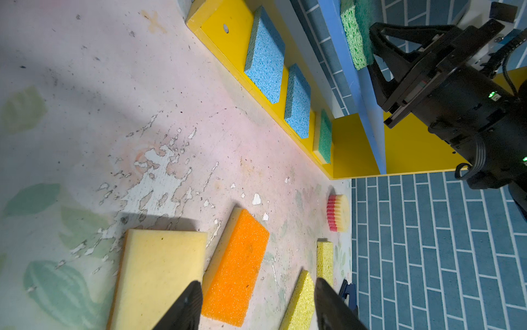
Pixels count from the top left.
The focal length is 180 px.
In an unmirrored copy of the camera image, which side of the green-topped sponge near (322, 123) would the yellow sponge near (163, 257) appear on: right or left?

left

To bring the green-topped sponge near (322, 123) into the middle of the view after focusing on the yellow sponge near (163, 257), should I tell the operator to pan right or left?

right

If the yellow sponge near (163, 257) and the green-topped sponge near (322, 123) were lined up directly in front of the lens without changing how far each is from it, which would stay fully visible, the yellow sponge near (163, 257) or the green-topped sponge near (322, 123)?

the yellow sponge

